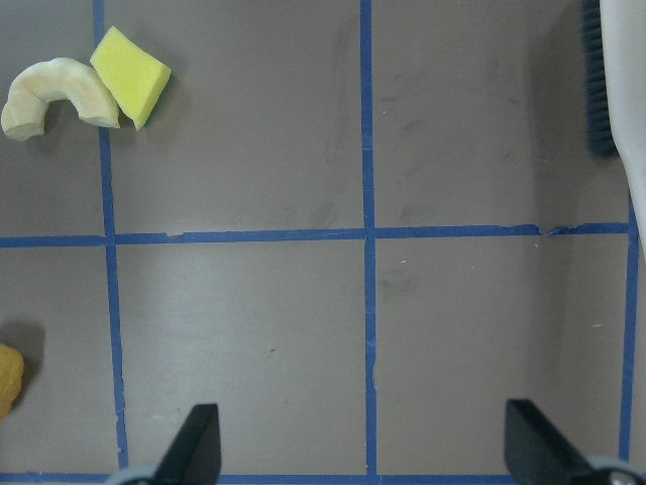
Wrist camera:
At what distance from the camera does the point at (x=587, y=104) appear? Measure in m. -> 0.409
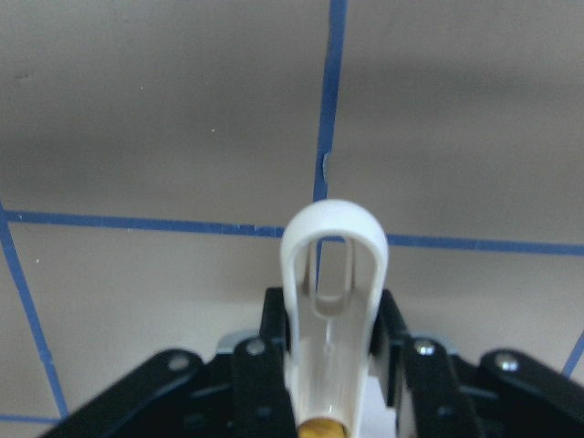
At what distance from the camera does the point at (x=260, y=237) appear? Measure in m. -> 0.322
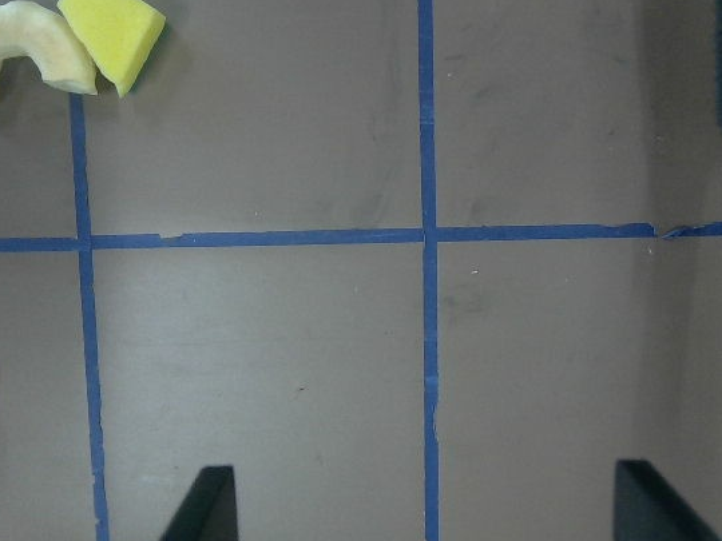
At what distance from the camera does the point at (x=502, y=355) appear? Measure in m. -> 0.435
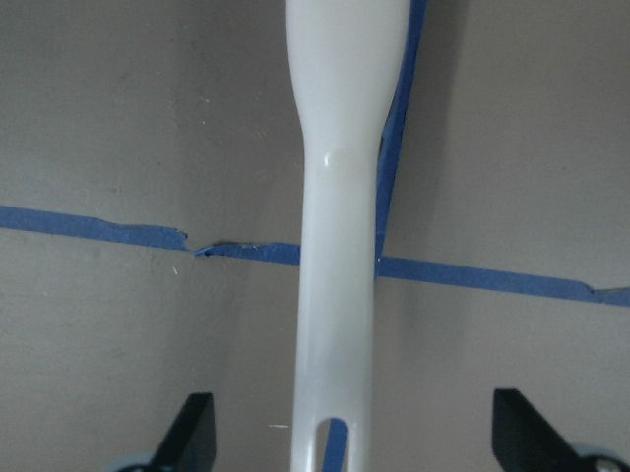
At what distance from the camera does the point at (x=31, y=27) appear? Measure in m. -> 0.181
